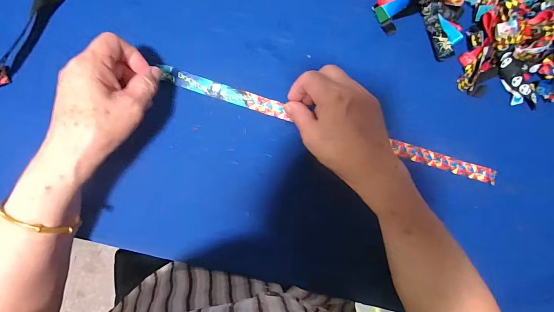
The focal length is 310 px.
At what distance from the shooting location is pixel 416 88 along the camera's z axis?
458 mm

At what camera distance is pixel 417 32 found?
431 millimetres

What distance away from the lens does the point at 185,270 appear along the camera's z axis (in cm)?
38.6

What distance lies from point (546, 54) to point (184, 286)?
581mm

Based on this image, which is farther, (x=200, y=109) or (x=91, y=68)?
(x=200, y=109)

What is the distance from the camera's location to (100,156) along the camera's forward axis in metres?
0.281

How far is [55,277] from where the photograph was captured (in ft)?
1.037

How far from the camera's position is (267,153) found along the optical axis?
1.266 feet

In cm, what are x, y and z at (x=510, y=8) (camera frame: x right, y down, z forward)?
(30.2, -19.1, 40.2)

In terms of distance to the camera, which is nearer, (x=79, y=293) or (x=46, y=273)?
(x=46, y=273)

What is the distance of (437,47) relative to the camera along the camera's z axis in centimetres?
42.8

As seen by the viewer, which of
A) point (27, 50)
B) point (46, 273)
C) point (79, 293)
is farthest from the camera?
point (79, 293)

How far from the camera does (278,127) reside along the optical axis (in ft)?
1.278

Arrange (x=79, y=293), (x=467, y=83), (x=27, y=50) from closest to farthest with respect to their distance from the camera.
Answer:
(x=27, y=50)
(x=467, y=83)
(x=79, y=293)

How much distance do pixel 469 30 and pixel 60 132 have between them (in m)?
0.529

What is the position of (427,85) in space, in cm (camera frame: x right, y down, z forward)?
(22.2, -10.4, 45.5)

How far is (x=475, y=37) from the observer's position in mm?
426

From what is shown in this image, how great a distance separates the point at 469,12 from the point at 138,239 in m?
0.547

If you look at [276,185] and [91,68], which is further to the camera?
[276,185]

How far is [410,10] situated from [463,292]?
0.350m

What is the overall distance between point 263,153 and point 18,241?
0.251m

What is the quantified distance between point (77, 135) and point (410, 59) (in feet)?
1.368

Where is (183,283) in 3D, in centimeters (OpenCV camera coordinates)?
(-11.2, 15.2, 36.9)
